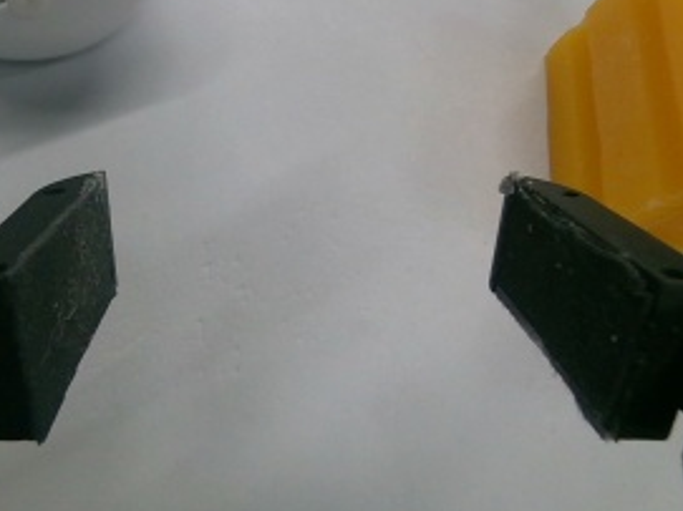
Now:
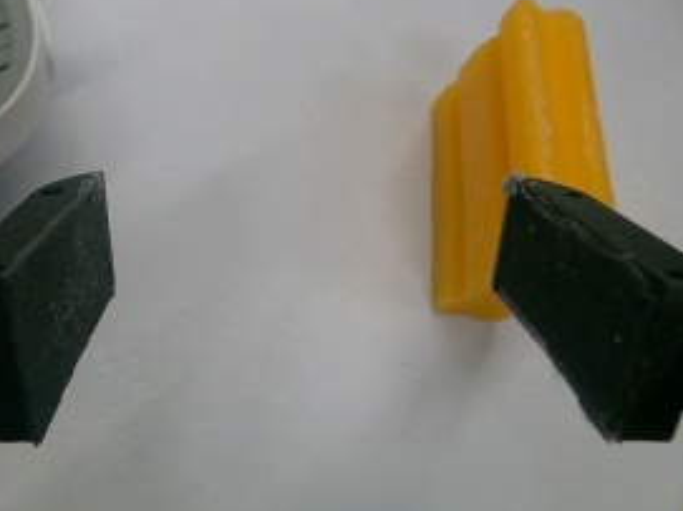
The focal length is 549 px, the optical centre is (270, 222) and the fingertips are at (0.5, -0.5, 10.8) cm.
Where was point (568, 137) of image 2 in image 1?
out of view
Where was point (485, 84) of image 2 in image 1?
[630, 13]
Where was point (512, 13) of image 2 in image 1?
out of view
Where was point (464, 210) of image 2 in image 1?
[600, 150]
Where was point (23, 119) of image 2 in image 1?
out of view
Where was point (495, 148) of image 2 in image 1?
[648, 79]
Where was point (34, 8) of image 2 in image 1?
out of view
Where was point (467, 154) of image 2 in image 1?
[604, 91]
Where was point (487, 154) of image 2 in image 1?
[637, 87]
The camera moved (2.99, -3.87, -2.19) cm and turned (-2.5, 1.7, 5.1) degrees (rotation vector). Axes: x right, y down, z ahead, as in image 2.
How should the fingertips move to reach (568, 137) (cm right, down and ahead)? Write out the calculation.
In image 1: out of view, so can't triangulate
Depth by eye ~ 17.8 cm
Right of the camera = (x - centre x) * depth / focal length = (568 - 270) * 17.8 / 549 = 9.7 cm
Down from the camera = (y - centre y) * depth / focal length = (137 - 222) * 17.8 / 549 = -2.8 cm
From the fingertips = (right, down, depth) - fingertips = (9.7, -2.8, 17.8) - (0.5, -0.5, 10.8) = (9.2, -2.3, 7.0) cm
Between the fingers? no
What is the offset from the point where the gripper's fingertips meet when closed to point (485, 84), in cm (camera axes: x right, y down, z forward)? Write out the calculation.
In image 1: (630, 13)
Lens distortion: small
Without the rotation = (630, 13) rotated by (2.5, -1.7, -5.1) degrees = (593, -41)
Shift in y = -41 - 84 = -125 px
Pixels from centre = -41 - 222 = -263 px
Depth = (focal length * move down - pixels from centre * move ahead) / shift = (549 * (-3.87) - (-263) * (-2.19)) / (-125) = (-2124.63 - 575.97) / (-125) = -2700.6 / (-125) = 21.6 cm
Right of the camera = (x - centre x) * depth / focal length = (485 - 270) * 21.6 / 549 = 8.5 cm
Down from the camera = (y - centre y) * depth / focal length = (84 - 222) * 21.6 / 549 = -5.4 cm
From the fingertips = (right, down, depth) - fingertips = (8.5, -5.4, 21.6) - (0.5, -0.5, 10.8) = (8.0, -4.9, 10.8) cm
Between the fingers? no
